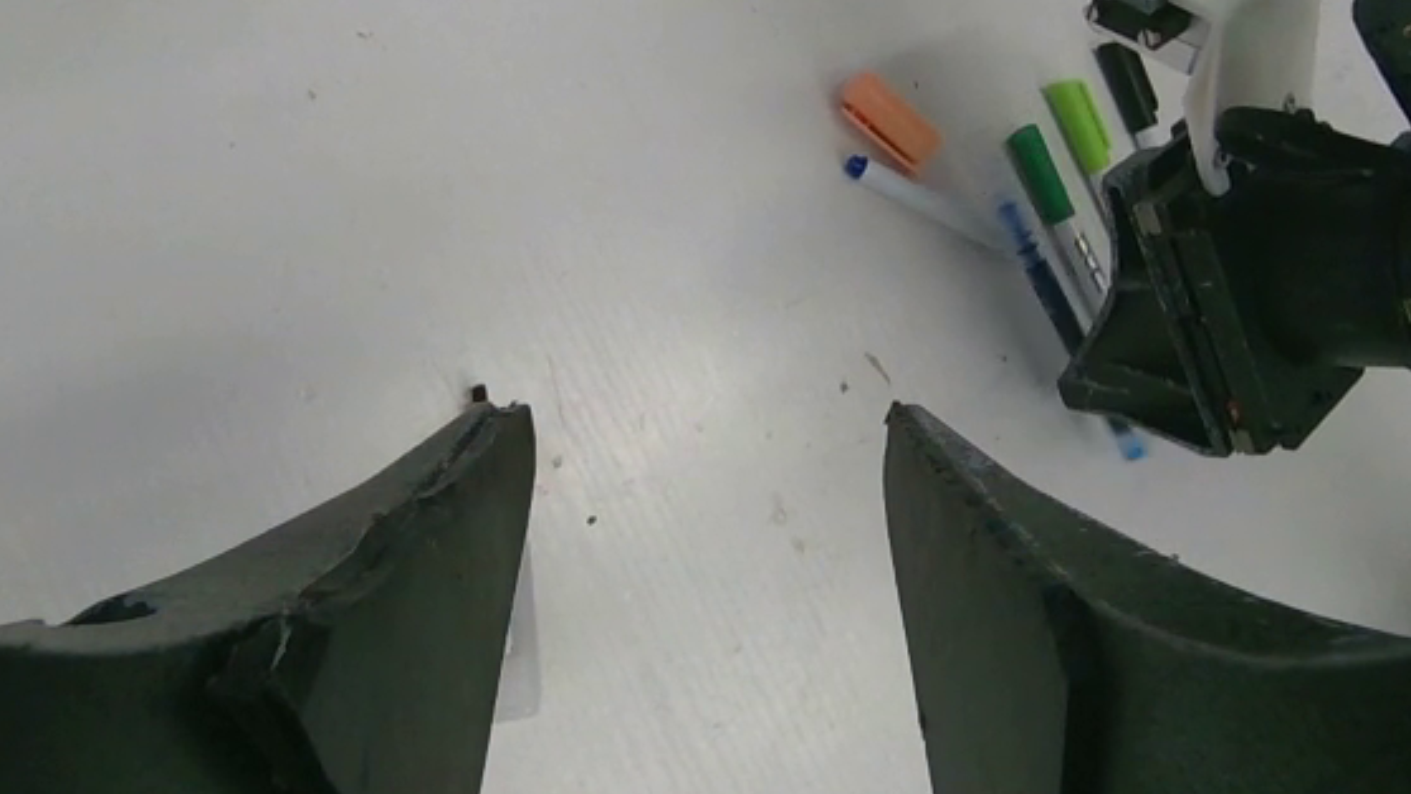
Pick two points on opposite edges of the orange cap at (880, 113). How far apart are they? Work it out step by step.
Physical span ≈ 4.3 cm
Endpoints: (847, 82), (930, 160)
Span in pixels = √((930 − 847)² + (160 − 82)²) = 114 px
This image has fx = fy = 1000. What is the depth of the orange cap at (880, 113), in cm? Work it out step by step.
Depth = focal length × physical span / span in pixels = 1000 × 4.3 / 114 = 37.7 cm
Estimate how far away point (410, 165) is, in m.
0.329
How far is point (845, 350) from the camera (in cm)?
37.2
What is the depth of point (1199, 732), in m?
0.052
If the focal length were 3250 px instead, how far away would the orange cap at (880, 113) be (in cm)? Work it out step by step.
Depth = focal length × physical span / span in pixels = 3250 × 4.3 / 114 = 122.6 cm
